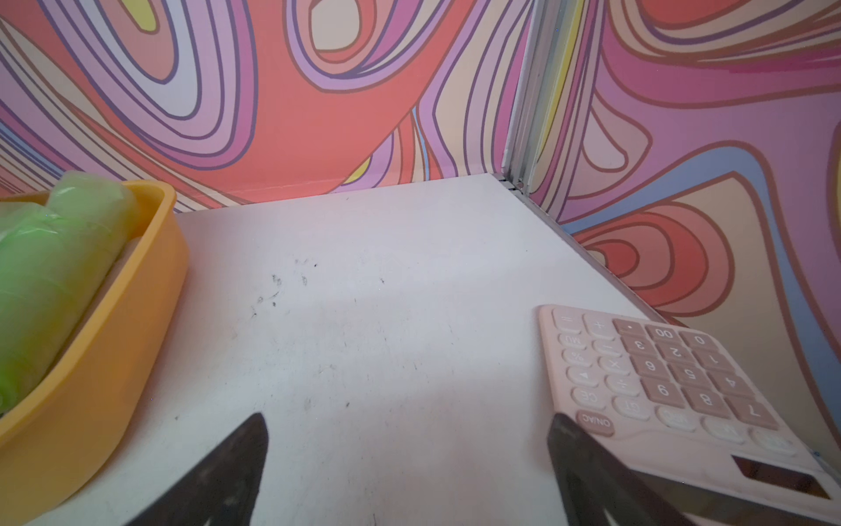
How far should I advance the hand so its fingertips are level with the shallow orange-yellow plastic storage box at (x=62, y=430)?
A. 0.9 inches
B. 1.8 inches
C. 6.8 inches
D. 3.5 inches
A
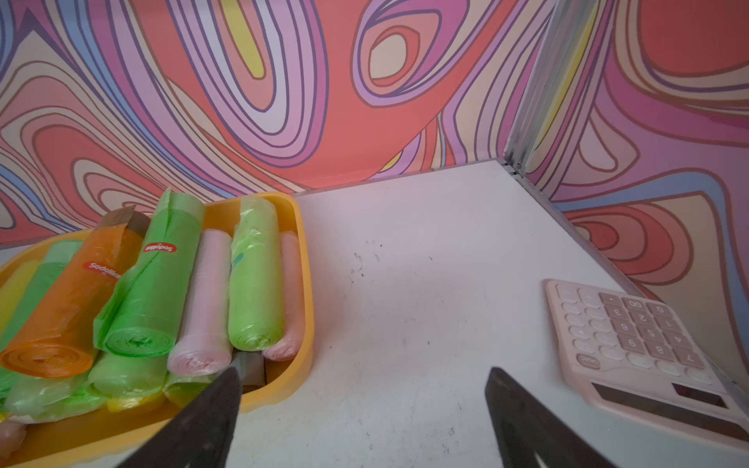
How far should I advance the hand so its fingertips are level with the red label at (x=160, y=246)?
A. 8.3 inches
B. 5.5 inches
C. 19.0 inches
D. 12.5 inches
B
